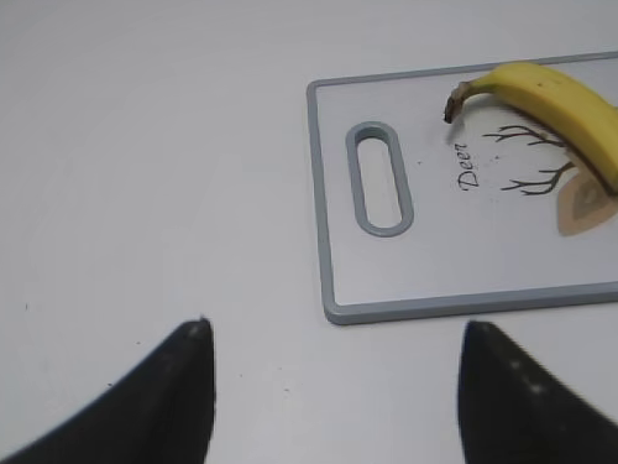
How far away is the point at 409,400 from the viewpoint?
1.127 feet

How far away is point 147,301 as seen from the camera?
39.7cm

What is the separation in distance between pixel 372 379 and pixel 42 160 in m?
0.314

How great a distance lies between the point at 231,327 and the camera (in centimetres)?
38.1

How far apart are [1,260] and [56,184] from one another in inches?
2.77

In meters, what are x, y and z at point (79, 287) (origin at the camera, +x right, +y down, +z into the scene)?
(-0.151, 0.036, 0.408)

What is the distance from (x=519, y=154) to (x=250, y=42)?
0.268 metres

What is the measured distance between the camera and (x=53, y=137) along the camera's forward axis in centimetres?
50.0

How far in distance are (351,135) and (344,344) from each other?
17.4 cm

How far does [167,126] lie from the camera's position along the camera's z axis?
498 mm

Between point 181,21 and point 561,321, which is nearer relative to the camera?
point 561,321

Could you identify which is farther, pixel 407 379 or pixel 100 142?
pixel 100 142

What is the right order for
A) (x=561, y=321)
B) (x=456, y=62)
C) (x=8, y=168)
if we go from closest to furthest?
1. (x=561, y=321)
2. (x=8, y=168)
3. (x=456, y=62)

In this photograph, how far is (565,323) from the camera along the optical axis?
0.366 m

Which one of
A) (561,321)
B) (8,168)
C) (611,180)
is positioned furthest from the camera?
(8,168)

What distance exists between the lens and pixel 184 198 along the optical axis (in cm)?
44.8

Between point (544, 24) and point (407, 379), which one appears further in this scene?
point (544, 24)

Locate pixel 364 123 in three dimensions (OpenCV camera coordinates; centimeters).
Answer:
(4.3, -8.6, 47.3)

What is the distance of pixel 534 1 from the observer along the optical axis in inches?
22.06

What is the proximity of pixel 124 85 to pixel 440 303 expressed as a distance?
33.9 centimetres

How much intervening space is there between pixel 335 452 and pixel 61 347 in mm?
181

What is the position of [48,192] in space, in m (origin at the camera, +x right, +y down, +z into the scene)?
(-0.195, -0.030, 0.463)

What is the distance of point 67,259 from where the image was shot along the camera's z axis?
0.424 meters
